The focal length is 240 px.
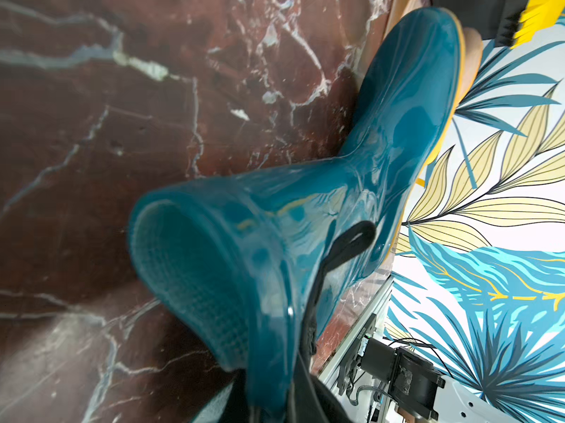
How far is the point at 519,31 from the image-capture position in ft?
1.468

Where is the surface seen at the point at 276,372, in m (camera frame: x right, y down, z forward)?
(-0.002, 0.044, 0.068)

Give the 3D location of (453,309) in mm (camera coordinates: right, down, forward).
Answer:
(473, 256, 687)

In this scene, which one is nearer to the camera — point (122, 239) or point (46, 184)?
point (46, 184)

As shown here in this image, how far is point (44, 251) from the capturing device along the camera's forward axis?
3.02 inches

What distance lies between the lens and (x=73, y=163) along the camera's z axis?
7.8 cm

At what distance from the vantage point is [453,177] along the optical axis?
2.144ft

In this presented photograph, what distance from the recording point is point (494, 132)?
597mm

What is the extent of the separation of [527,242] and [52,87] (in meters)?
0.830

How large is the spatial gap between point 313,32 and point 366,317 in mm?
533

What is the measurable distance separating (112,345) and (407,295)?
2.681 ft

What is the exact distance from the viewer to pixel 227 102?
12.6cm

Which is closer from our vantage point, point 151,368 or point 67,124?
point 67,124

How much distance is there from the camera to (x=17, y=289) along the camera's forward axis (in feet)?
0.239

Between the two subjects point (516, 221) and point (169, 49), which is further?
point (516, 221)

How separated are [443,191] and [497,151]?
13.5 centimetres

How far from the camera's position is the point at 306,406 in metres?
0.062
